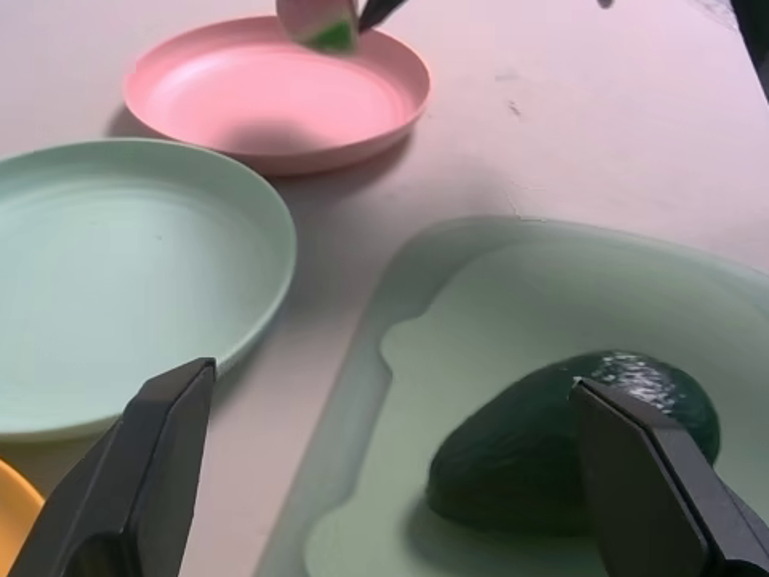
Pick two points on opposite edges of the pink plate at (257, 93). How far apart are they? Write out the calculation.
Actual span ~ 19.4 cm
Edge pixels: (129, 74), (416, 117)
Apparent span = sqrt((416 - 129)**2 + (117 - 74)**2) = 290 px
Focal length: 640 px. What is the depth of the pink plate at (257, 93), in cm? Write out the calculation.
Depth = focal length * actual span / apparent span = 640 * 19.4 / 290 = 42.8 cm
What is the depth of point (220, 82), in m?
0.45
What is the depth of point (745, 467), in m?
0.25
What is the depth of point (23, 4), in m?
0.53
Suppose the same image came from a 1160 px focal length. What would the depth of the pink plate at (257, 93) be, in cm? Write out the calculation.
Depth = focal length * actual span / apparent span = 1160 * 19.4 / 290 = 77.6 cm
